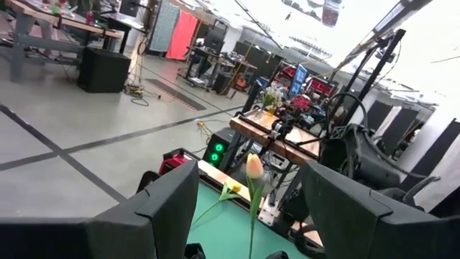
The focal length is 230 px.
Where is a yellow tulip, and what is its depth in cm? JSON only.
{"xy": [254, 168], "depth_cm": 42.0}
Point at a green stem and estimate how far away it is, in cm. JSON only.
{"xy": [218, 201], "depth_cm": 79.2}
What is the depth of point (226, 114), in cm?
491.6
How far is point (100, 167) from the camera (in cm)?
197.7
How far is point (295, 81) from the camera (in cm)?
313.3
